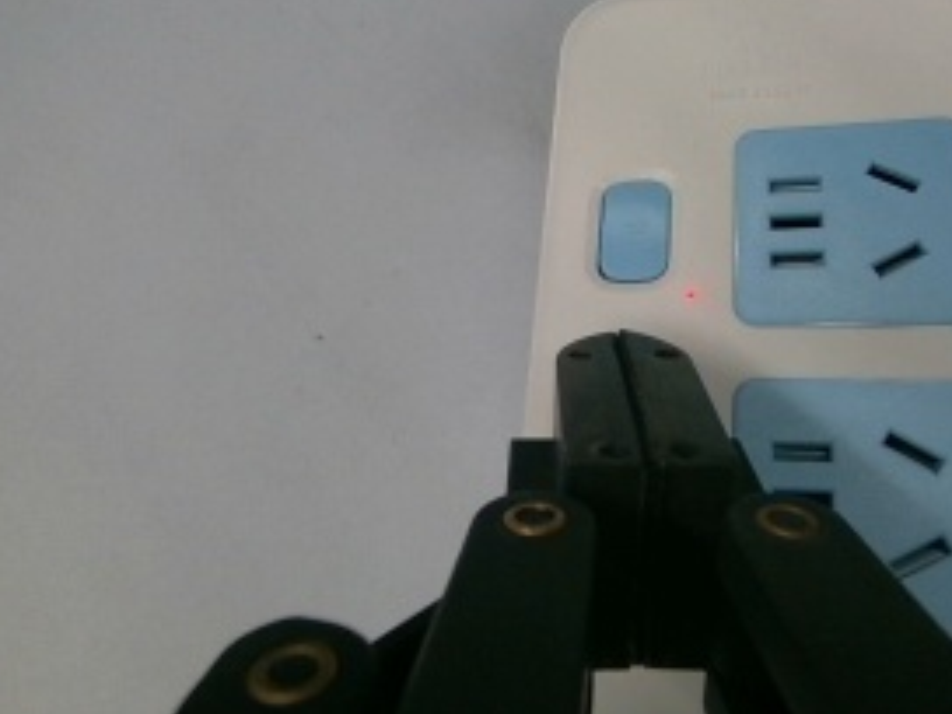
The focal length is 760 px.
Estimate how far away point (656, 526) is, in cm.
7.4
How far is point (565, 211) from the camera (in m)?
0.126
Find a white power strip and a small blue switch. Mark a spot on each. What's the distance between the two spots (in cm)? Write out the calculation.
White power strip: at (778, 208), depth: about 11.7 cm
Small blue switch: at (635, 201), depth: about 12.4 cm
Gap in the image plane: about 2.1 cm
Depth gap = 12.4 - 11.7 = 0.7 cm
Total distance = sqrt(gap in the image plane^2 + depth gap^2) = sqrt(2.1^2 + 0.7^2) = 2.2 cm
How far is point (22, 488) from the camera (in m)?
0.171
